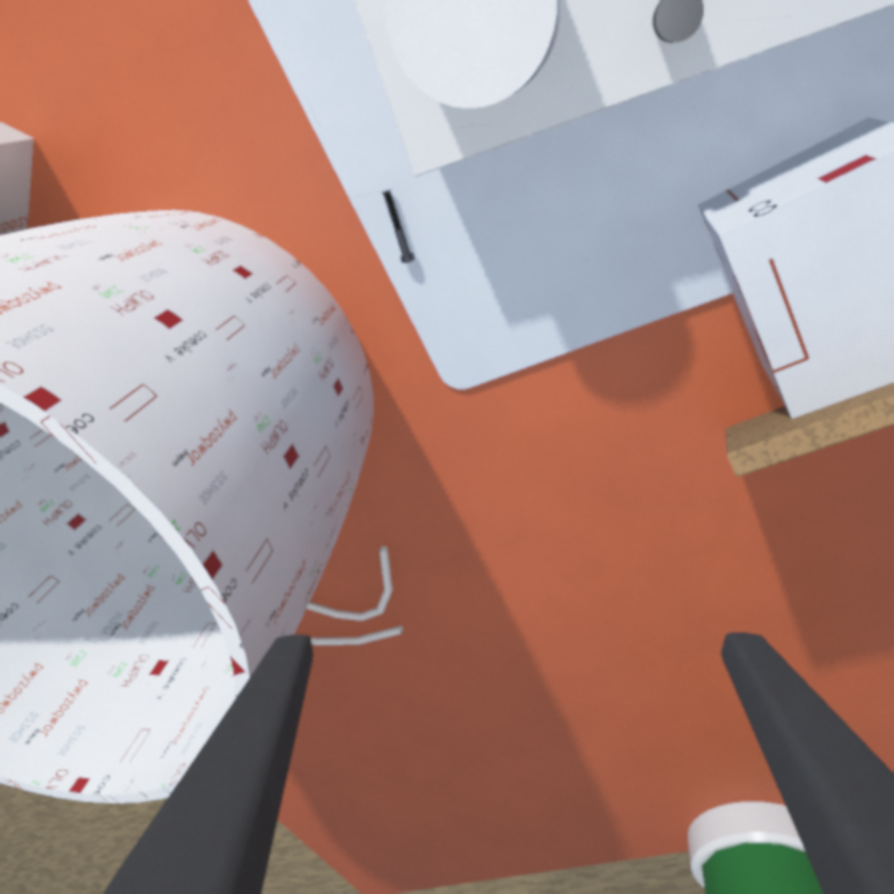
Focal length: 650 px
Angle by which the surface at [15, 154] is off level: 90°
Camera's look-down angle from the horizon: 57°
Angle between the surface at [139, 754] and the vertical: 0°
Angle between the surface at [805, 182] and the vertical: 0°
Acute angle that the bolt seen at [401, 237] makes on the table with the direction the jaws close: 74°
